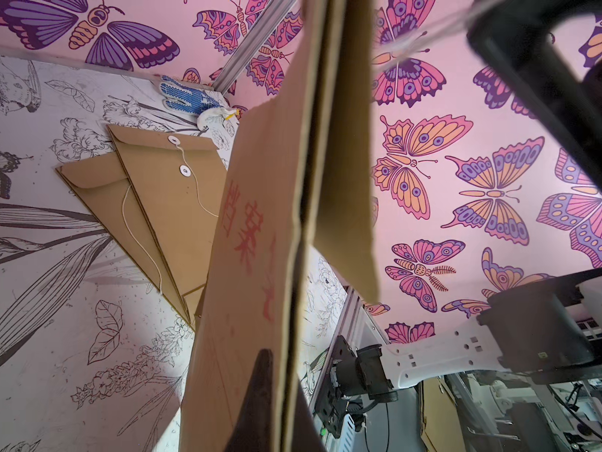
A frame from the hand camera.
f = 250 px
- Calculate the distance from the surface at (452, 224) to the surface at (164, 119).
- 28.7 inches
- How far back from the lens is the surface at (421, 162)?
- 26.4 inches
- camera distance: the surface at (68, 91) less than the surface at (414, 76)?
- Yes
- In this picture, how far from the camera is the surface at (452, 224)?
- 27.1 inches
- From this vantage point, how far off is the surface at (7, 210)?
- 10.0 inches
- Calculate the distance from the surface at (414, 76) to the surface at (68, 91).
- 27.5 inches
